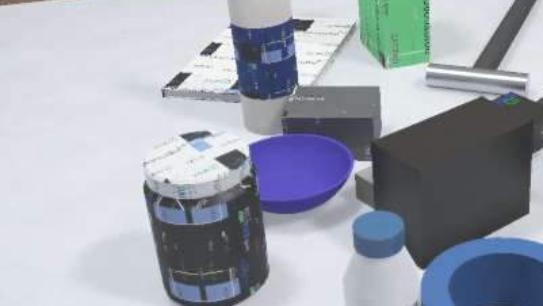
Q1. The bowl at pixel column 299, row 171 is how far from the camera? (in cm) Digits only.
A1. 76.5

Q2. What's the camera's distance to the jar at pixel column 206, row 220? (in cm) Digits only.
A2. 57.4

Q3. Determine whether the spot at column 302, row 0 or the spot at column 397, row 203 is closer to the camera.
A3. spot at column 397, row 203

Q4. Out of the spot at column 220, row 44 and the spot at column 402, row 136, which one is the farther away?
A4. spot at column 220, row 44

Q5. What is the distance between the camera and the spot at column 484, row 88? (in cm) Digits only.
A5. 86.4

